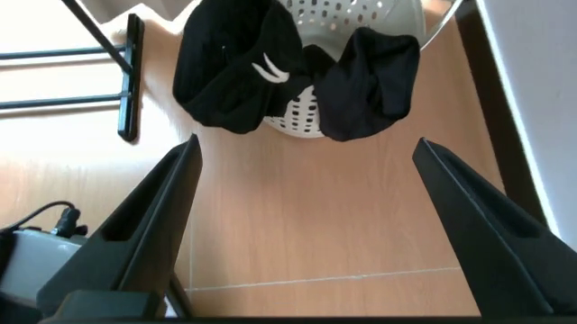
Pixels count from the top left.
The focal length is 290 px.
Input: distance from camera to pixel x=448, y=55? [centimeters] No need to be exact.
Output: 86 centimeters
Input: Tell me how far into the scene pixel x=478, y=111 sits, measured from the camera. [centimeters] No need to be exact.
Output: 80 centimeters
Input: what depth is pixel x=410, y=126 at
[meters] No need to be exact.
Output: 0.79 meters
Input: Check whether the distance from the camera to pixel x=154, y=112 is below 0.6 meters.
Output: nope
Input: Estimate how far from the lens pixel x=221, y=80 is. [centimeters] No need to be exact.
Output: 42 centimeters
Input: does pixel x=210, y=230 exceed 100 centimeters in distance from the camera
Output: nope
